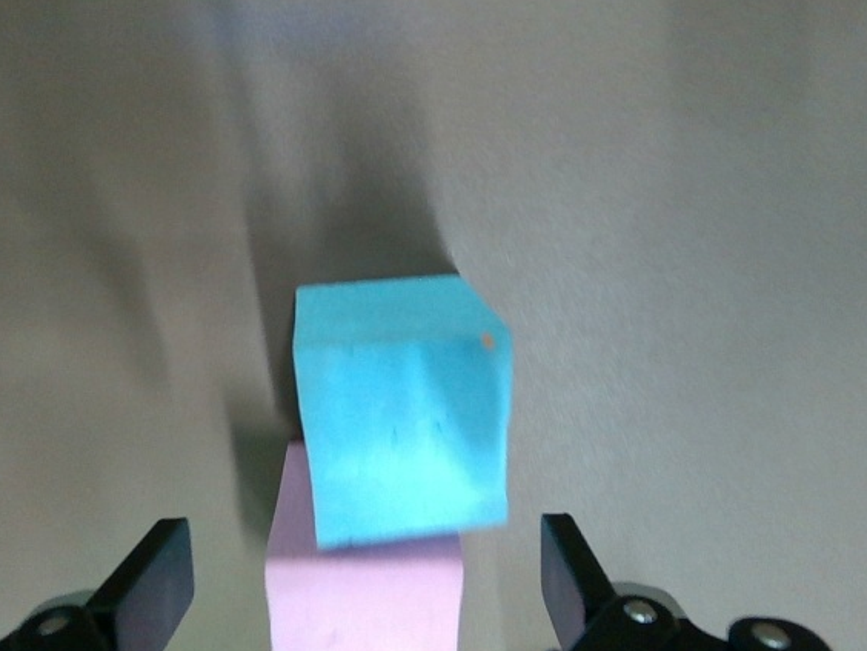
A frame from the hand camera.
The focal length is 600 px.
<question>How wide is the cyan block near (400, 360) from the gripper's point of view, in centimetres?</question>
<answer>The cyan block near (400, 360): about 5.8 cm.</answer>
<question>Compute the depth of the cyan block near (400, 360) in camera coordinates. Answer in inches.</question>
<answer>The depth is 6.3 in.</answer>
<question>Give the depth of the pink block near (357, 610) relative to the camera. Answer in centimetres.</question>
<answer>Around 17.8 cm.</answer>
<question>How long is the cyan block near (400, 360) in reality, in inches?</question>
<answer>close to 3.3 in</answer>
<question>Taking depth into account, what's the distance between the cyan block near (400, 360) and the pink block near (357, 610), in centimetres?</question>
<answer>Close to 8.0 cm.</answer>
